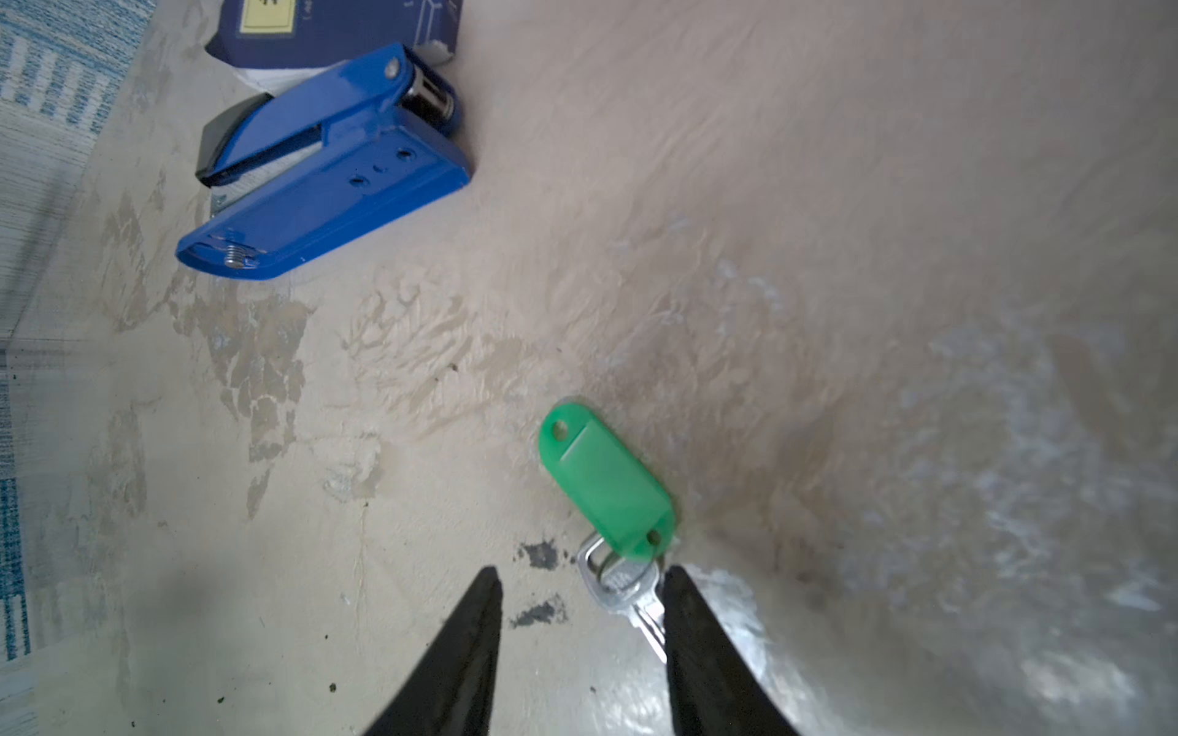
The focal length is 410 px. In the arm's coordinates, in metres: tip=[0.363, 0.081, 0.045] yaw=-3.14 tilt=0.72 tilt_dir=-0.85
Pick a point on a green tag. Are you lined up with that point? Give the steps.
Green tag: pixel (606, 485)
Going straight down, the gripper lands at: (619, 562)
Error right in the picture ~ -0.003 m
Error up in the picture ~ 0.019 m
Picture right, in the arm's axes = (cos(yaw), sin(yaw)) = (cos(-3.14), sin(-3.14)) = (-1.000, -0.002)
Picture up, in the arm's axes = (-sin(yaw), cos(yaw)) = (0.002, -1.000)
Move = error right * picture right + error up * picture up = -0.003 * (-1.000, -0.002) + 0.019 * (0.002, -1.000) = (0.003, -0.019) m
Goal = tip + move = (0.363, 0.081) + (0.003, -0.019) = (0.366, 0.062) m
Distance to move = sqrt(0.003**2 + (-0.019)**2) = 0.019 m
Lined up (within 0.02 m)? 0.019 < 0.02, so yes
